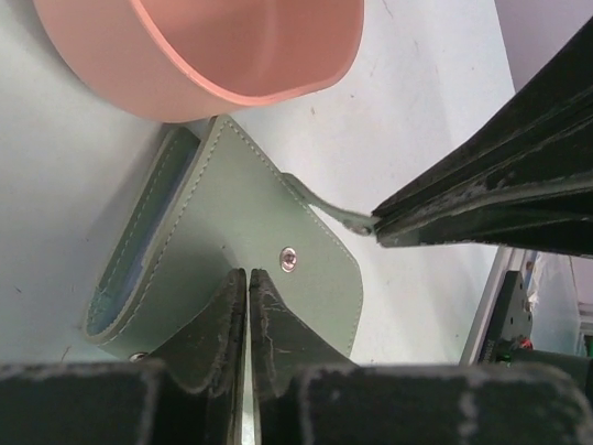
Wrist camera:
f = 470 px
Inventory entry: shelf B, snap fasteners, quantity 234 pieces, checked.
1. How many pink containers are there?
Just one
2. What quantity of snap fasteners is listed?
234 pieces
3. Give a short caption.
Gripper above a grey-green wallet
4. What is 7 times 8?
56
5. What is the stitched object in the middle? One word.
Wallet
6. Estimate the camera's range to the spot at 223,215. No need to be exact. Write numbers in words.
fifteen centimetres
